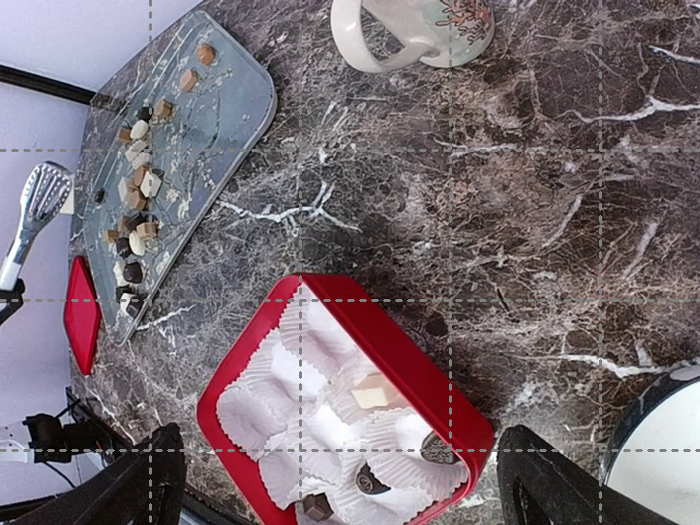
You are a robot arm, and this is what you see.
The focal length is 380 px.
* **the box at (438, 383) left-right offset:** right by 6.2 cm
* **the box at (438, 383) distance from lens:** 22.6 cm
